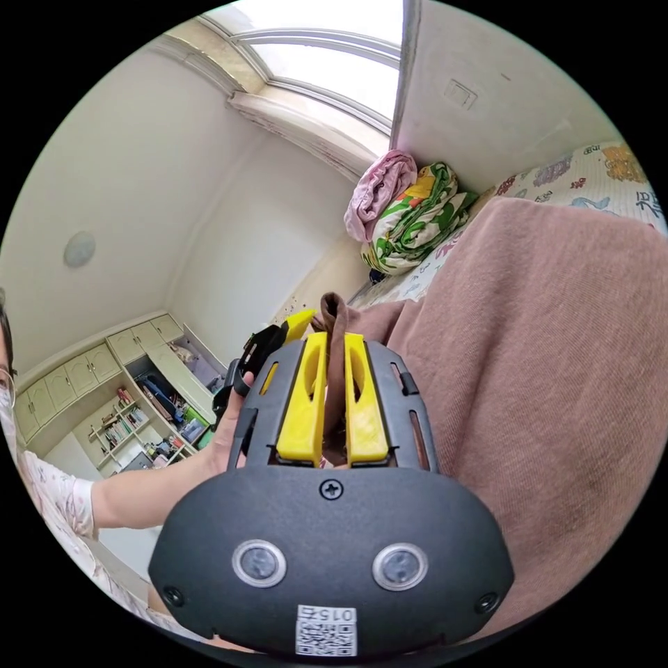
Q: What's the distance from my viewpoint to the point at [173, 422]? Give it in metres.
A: 2.44 m
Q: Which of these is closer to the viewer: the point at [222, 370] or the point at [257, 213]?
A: the point at [257, 213]
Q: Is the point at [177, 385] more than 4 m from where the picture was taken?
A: no
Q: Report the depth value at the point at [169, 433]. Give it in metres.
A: 2.32 m
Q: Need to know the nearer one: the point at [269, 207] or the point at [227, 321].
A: the point at [269, 207]
